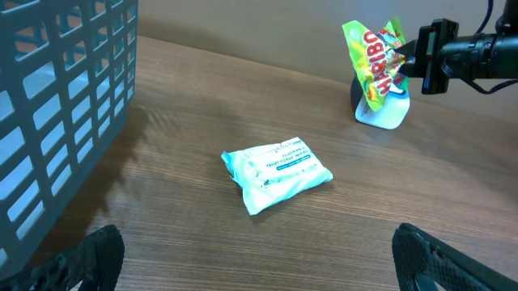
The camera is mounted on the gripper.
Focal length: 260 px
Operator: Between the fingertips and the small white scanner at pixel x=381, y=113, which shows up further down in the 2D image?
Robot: the fingertips
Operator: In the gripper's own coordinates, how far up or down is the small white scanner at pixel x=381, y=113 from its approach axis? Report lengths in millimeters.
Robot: down by 81
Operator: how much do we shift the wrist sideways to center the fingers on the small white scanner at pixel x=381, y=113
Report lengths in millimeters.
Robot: right by 217
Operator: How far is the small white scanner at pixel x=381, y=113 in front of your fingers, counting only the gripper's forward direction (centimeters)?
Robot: 37.6
